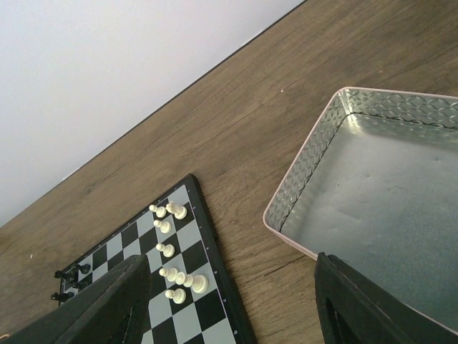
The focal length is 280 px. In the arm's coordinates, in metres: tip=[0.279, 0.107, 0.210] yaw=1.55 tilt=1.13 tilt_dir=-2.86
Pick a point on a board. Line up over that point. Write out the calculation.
Board: pixel (212, 317)
Going straight down, the gripper lands at: (356, 327)
Error right in the picture ≈ -0.134 m
Error up in the picture ≈ 0.013 m
Picture right, in the arm's axes = (cos(yaw), sin(yaw)) = (cos(1.55), sin(1.55)) = (0.021, 1.000)
Picture up, in the arm's axes = (-sin(yaw), cos(yaw)) = (-1.000, 0.021)
Move = error right · picture right + error up · picture up = -0.134 · (0.021, 1.000) + 0.013 · (-1.000, 0.021) = (-0.016, -0.134) m
New position = tip + move = (0.279, 0.107) + (-0.016, -0.134) = (0.263, -0.027) m
Distance to move = √((-0.016)² + (-0.134)²) = 0.135 m
Lined up already (within 0.02 m)? 0.135 ≥ 0.02, so no
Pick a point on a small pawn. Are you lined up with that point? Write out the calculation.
Small pawn: pixel (179, 295)
Going straight down, the gripper lands at: (356, 327)
Error right in the picture ≈ -0.175 m
Error up in the picture ≈ 0.036 m
Picture right, in the arm's axes = (cos(yaw), sin(yaw)) = (cos(1.55), sin(1.55)) = (0.021, 1.000)
Picture up, in the arm's axes = (-sin(yaw), cos(yaw)) = (-1.000, 0.021)
Move = error right · picture right + error up · picture up = -0.175 · (0.021, 1.000) + 0.036 · (-1.000, 0.021) = (-0.040, -0.174) m
New position = tip + move = (0.279, 0.107) + (-0.040, -0.174) = (0.239, -0.067) m
Distance to move = √((-0.040)² + (-0.174)²) = 0.179 m
Lined up (within 0.02 m)? 0.179 ≥ 0.02, so no
